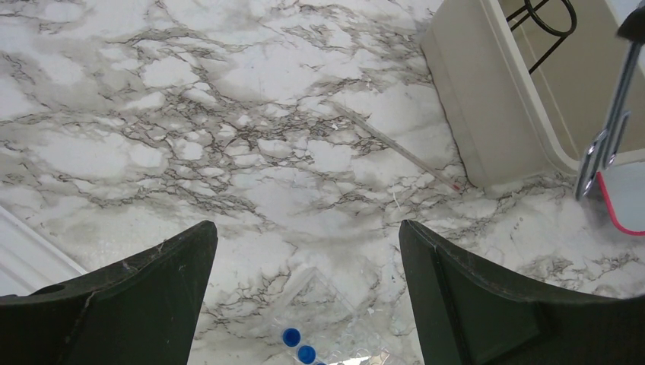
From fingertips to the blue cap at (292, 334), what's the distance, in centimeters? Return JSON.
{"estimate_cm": 14.4}
